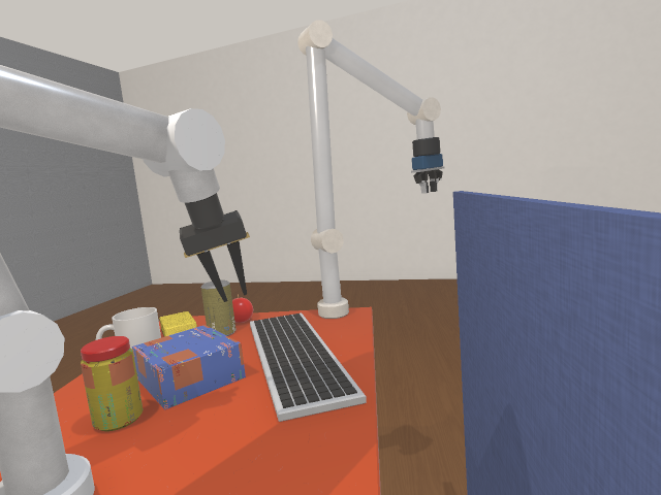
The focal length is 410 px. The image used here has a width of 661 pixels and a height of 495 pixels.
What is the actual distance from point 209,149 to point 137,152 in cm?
8.5

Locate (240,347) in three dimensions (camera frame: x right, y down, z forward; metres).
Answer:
(-0.158, 0.172, 0.704)

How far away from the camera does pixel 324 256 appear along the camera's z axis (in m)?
0.984

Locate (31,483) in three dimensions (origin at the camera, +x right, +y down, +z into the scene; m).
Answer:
(-0.304, 0.240, 0.397)

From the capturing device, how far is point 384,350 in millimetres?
2442

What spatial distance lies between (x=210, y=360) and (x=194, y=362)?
2.7 cm

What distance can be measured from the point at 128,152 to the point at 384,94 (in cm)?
72.3

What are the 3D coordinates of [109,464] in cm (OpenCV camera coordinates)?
(-27.9, 27.4, 50.0)

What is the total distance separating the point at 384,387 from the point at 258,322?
1235 millimetres

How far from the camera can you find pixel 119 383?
0.568 meters

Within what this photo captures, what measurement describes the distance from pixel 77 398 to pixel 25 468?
1.038 ft

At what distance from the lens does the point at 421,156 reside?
1.081 metres

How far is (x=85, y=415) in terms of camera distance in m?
0.624

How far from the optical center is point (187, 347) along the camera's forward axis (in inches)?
27.71

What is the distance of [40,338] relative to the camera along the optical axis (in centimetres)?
38.9

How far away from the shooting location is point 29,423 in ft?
1.287

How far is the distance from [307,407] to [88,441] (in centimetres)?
31.0

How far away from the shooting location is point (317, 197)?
969 mm
